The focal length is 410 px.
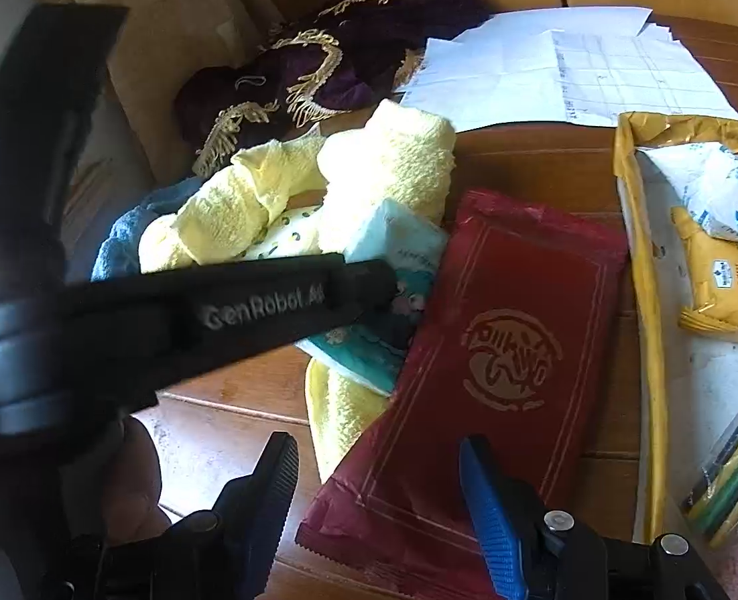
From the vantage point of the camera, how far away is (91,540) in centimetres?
6.2

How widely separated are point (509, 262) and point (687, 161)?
0.092 metres

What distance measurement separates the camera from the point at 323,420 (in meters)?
0.170

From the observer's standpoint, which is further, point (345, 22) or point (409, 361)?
point (345, 22)

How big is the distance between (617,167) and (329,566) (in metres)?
0.211

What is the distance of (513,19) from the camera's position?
1.339 ft

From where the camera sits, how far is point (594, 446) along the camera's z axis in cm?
12.8

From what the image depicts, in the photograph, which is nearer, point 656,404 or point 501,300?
point 656,404

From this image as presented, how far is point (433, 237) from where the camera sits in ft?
0.600

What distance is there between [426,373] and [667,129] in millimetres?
168

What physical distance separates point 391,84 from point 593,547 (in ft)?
1.335

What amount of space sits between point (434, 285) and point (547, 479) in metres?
0.088

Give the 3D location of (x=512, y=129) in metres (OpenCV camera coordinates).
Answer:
(0.100, -0.123, 0.263)

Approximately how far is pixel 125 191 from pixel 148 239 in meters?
0.242

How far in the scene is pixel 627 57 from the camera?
0.282 m

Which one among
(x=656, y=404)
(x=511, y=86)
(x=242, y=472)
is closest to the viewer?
(x=656, y=404)

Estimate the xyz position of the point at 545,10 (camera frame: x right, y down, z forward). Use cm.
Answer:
(22.5, -38.3, 40.3)

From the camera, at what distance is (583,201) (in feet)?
0.660

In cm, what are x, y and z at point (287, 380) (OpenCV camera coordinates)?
(-4.1, 4.0, 20.3)

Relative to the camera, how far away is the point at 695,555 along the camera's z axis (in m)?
0.051

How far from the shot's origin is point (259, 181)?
22.1 centimetres

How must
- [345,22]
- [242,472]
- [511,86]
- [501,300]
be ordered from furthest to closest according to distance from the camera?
[345,22]
[511,86]
[242,472]
[501,300]

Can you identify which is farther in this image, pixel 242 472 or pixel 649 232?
pixel 242 472
